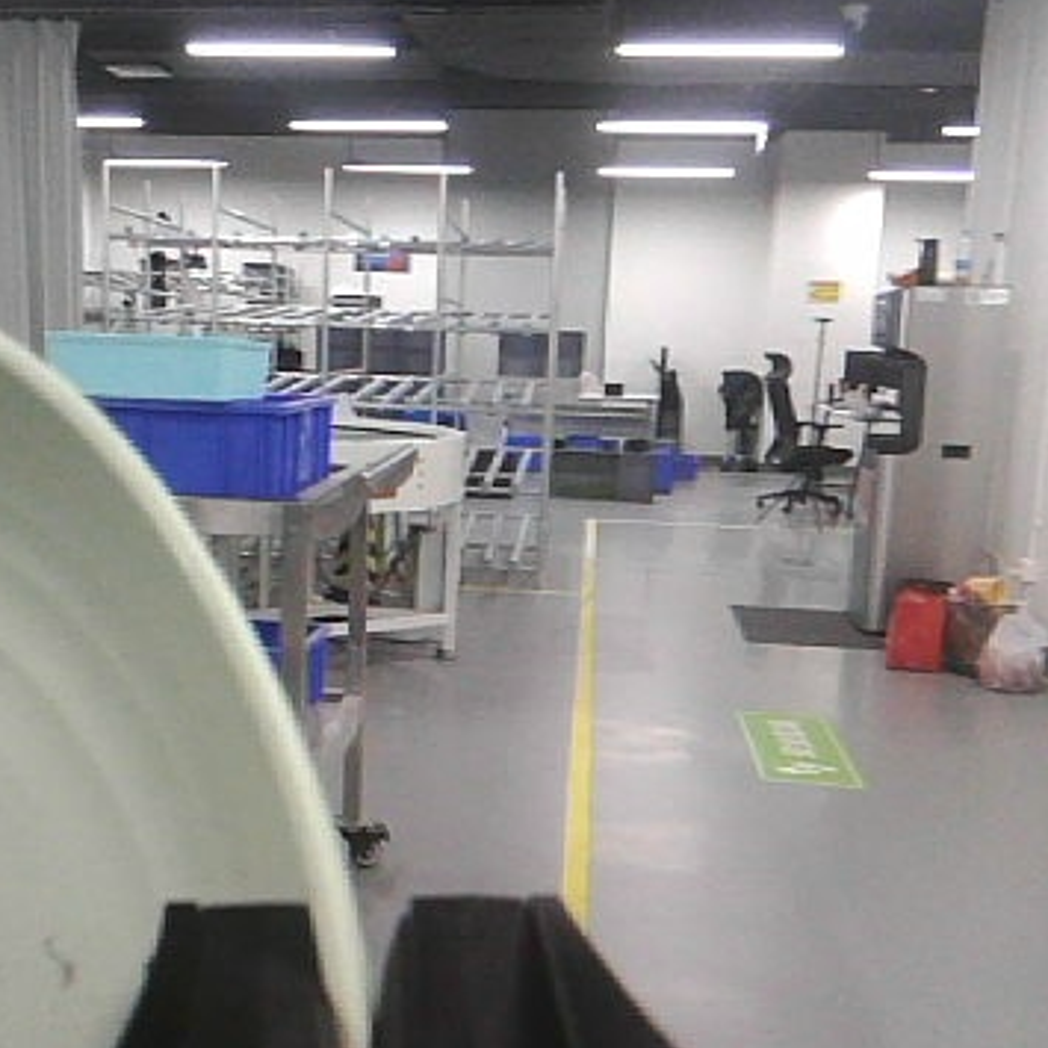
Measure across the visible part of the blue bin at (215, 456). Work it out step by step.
Physical span ≈ 13.3 cm
Endpoints: (215, 402), (215, 494)
Span in pixels = 494 - 402 = 92 px
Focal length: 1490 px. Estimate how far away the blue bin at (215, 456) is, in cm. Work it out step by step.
Depth = focal length * physical span / span in pixels = 1490 * 13.3 / 92 = 215.4 cm
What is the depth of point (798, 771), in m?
3.424
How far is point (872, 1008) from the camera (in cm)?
232.3
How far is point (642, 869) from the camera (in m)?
2.846
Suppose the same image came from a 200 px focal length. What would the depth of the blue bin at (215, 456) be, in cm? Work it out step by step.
Depth = focal length * physical span / span in pixels = 200 * 13.3 / 92 = 28.9 cm
